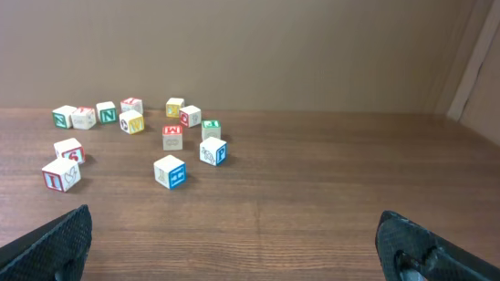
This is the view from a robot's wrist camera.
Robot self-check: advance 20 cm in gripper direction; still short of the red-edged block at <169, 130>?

yes

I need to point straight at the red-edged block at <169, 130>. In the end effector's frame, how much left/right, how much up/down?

Go 10.9 cm left and 15.0 cm down.

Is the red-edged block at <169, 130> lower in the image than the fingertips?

No.

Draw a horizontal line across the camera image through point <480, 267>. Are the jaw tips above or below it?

The jaw tips appear above point <480, 267> in the camera image.

